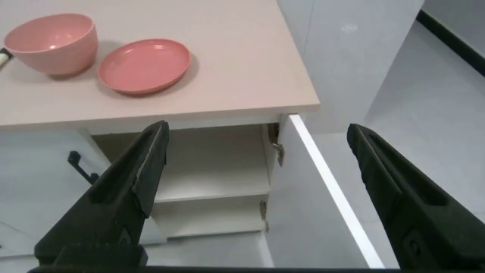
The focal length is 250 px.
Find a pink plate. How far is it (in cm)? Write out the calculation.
Position in the image: (145, 65)
Opposite edges: (99, 76), (190, 56)
Apparent size = √((190 - 99)² + (76 - 56)²) = 93 px
Actual size ≈ 17.1 cm
Depth = focal length · actual size / apparent size = 250 · 17.1 / 93 = 46.0 cm
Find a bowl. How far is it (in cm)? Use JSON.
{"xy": [44, 53], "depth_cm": 40.4}
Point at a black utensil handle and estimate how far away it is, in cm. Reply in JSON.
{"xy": [74, 156], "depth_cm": 47.8}
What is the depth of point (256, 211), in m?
0.969
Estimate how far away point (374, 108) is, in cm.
153.8
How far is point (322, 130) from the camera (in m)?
1.445
